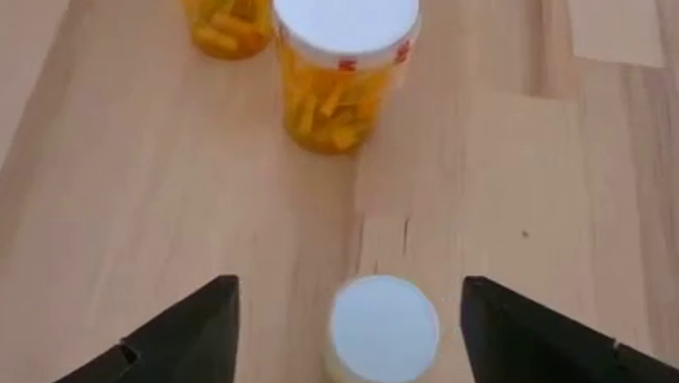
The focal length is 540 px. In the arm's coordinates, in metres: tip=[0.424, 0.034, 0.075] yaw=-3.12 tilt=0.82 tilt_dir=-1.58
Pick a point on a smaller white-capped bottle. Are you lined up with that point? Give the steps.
Smaller white-capped bottle: at (384, 332)
Where the gripper would land if lowered vertically: (347, 321)
Gap right in the image ≈ 0.009 m
Gap up in the image ≈ -0.002 m
Image right, in the arm's axes = (cos(yaw), sin(yaw)) = (cos(-3.12), sin(-3.12)) = (-1.000, -0.022)
Image up, in the arm's axes = (-sin(yaw), cos(yaw)) = (0.022, -1.000)
Move = gap right * image right + gap up * image up = 0.009 * (-1.000, -0.022) + (-0.002) * (0.022, -1.000) = (-0.009, 0.002) m
Target = tip + move = (0.424, 0.034) + (-0.009, 0.002) = (0.415, 0.036) m
Length of the move = sqrt((-0.009)^2 + 0.002^2) = 0.009 m
Lined up (within 0.02 m)? 0.009 < 0.02, so yes
